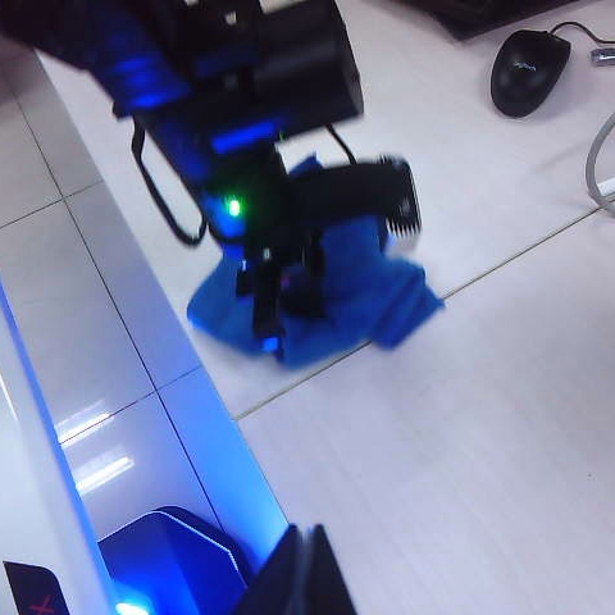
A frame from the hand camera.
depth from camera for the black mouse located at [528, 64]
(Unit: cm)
Close to 53 centimetres.
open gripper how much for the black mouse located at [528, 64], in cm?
That'd be about 6 centimetres.
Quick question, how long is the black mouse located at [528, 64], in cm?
Best guess, 9 centimetres.
